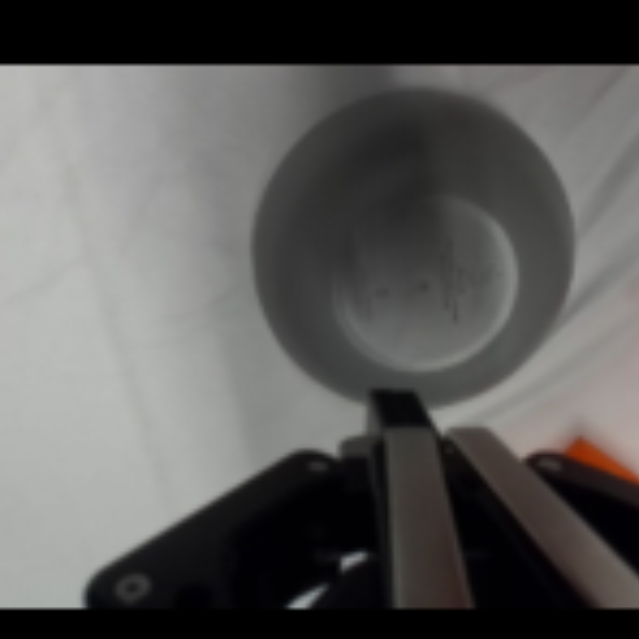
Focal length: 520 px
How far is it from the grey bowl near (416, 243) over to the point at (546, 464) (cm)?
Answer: 14.8 cm.
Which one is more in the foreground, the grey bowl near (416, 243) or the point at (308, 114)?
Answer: The grey bowl near (416, 243).
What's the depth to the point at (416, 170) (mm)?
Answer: 242 mm.
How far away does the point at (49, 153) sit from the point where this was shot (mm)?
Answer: 290 mm.
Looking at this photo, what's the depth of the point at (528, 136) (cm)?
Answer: 28.8 cm.
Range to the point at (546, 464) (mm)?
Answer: 108 mm.
